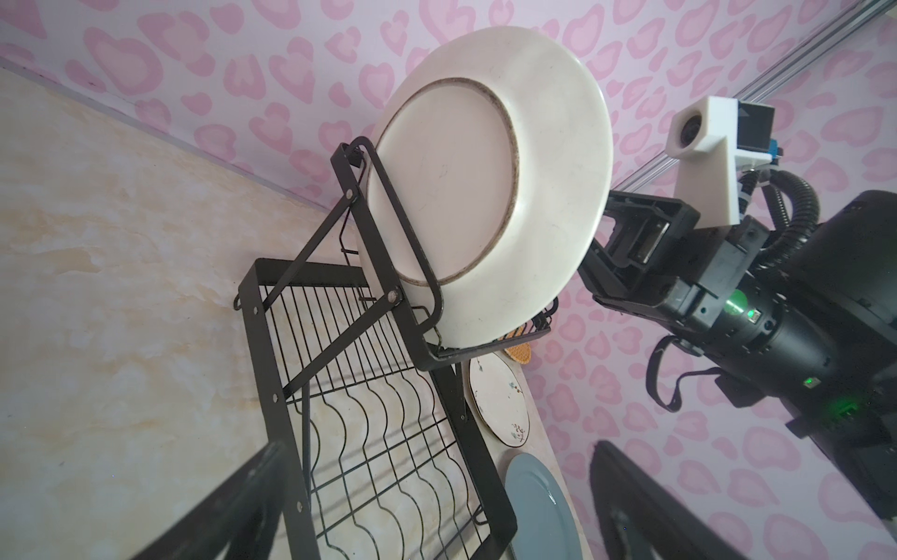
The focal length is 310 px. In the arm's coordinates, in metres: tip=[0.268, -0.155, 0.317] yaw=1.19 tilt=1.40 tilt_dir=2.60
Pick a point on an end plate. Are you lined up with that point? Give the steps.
End plate: at (534, 169)
Where the gripper would land, going straight down: below the image
Offset right in the image: about 0.023 m
Offset up in the image: about 0.135 m
Image right, in the arm's axes = (cos(yaw), sin(yaw)) = (cos(1.19), sin(1.19)) = (0.372, 0.928)
Image up, in the arm's axes = (-sin(yaw), cos(yaw)) = (-0.928, 0.372)
Move = offset right * image right + offset up * image up = 0.023 * (0.372, 0.928) + 0.135 * (-0.928, 0.372) = (-0.117, 0.072) m
New position = tip + move = (0.268, -0.155) + (-0.117, 0.072) = (0.151, -0.083) m
Length of the move = sqrt((-0.117)^2 + 0.072^2) = 0.137 m
Lined up (within 0.02 m)? 0.137 >= 0.02, so no
